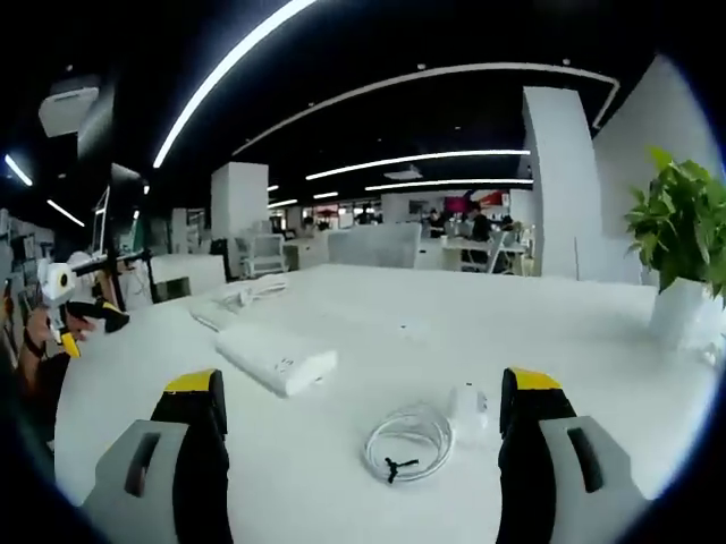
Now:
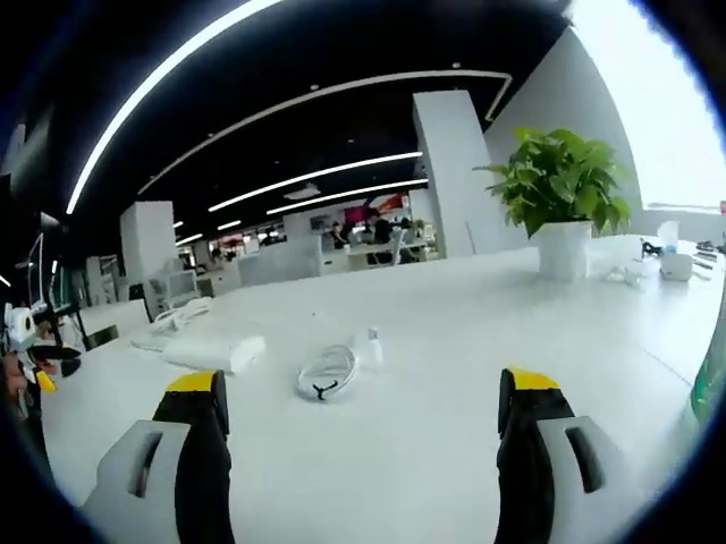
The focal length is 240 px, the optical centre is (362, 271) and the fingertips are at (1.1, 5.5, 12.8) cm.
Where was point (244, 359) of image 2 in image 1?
[306, 379]
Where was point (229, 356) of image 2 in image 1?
[288, 374]
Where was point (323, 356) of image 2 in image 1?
[409, 415]
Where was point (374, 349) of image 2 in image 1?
[479, 424]
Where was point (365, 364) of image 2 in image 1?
[462, 438]
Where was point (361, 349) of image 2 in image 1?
[461, 421]
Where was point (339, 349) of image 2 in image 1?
[432, 413]
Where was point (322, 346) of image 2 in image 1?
[410, 396]
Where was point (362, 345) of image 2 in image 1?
[464, 414]
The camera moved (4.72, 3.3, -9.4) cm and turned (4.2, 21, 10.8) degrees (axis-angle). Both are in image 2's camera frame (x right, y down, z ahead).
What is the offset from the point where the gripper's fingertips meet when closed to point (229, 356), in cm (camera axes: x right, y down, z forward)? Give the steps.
Same point in image 1: (288, 374)
Lens distortion: large, but it has little effect on this depth
Without the rotation = (288, 374) rotated by (-4.2, -21, -10.8) degrees = (198, 444)
Disparity in y = 444 − 356 = 88 px
Pixels from centre = 444 − 271 = 173 px
Depth = (focal length × move down − pixels from centre × move ahead) / disparity = (240 × 3.3 − 173 × (-9.4)) / 88 = (792 − (-1626.2)) / 88 = 2418.2 / 88 = 27.5 cm
Right of the camera ≈ -18.0 cm
Down from the camera ≈ 11.6 cm
Offset = (right, down, depth) − fingertips = (-18.0, 11.6, 27.5) − (1.1, 5.5, 12.8) = (-19.1, 6.1, 14.7) cm
Between the fingers? no
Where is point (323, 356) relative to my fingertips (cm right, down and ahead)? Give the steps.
Same point in image 1: (409, 415)
Lens distortion: too large to triangulate
Estimated depth ≈ 27.6 cm
Right of the camera ≈ -4.7 cm
Down from the camera ≈ 10.4 cm
Offset = (right, down, depth) − fingertips = (-4.7, 10.4, 27.6) − (1.1, 5.5, 12.8) = (-5.8, 4.9, 14.8) cm
Between the fingers? no
